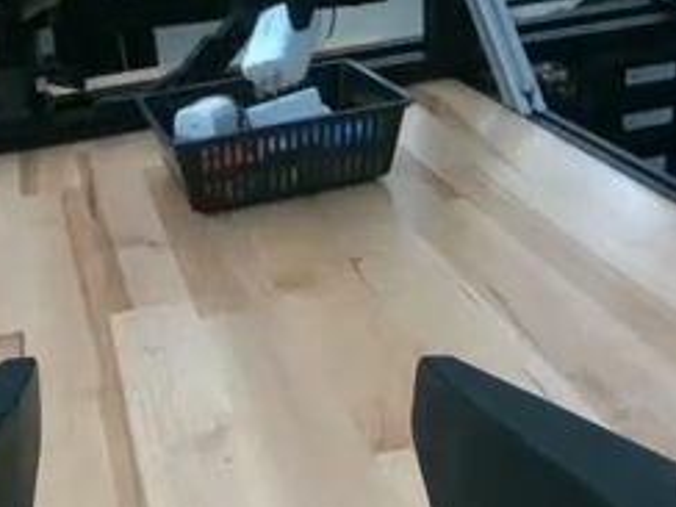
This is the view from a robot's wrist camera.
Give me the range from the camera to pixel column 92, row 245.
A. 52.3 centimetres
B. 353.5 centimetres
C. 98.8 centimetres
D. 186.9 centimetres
A
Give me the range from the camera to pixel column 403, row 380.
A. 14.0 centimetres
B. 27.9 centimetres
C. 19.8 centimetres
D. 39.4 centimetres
D
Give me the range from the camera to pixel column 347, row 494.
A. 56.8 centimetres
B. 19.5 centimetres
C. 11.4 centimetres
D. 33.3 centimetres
D
